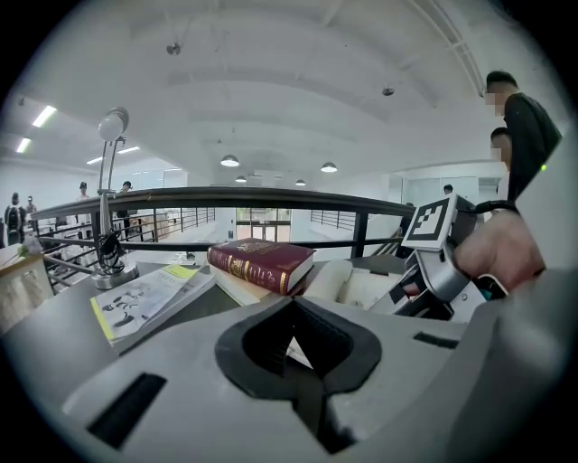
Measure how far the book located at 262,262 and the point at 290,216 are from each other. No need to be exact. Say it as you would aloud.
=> Six hundred ninety-eight centimetres.
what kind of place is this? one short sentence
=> It's a bright indoor space with white walls, a dark railing and hanging ceiling lights.
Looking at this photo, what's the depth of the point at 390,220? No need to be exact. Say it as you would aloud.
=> Three hundred six centimetres.
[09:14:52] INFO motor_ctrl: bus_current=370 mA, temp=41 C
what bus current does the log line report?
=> 370 mA
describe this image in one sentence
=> A fisheye view past a gripper shows a cluttered grey surface with a thick dark red book, a magazine and a silver lamp, while a person at the right holds a device with a black-and-white marker on it.
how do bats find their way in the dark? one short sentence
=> Many bats use echolocation, making high-pitched calls and listening for the echoes.
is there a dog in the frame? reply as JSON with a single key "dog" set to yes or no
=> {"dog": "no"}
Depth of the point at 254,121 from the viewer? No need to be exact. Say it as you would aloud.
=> Three hundred nineteen centimetres.
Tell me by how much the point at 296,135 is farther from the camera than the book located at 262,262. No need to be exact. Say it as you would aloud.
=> Three hundred sixty-five centimetres.
